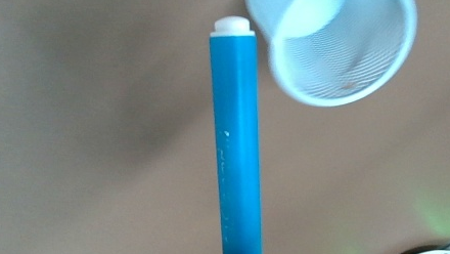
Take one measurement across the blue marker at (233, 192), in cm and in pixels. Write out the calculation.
True span ≈ 1.4 cm
Endpoints: (219, 193), (259, 192)
Span in the image = √((259 − 219)² + (193 − 192)²) = 40 px
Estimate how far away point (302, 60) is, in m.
0.30
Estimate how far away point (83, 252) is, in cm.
43.5
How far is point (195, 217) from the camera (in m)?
0.44
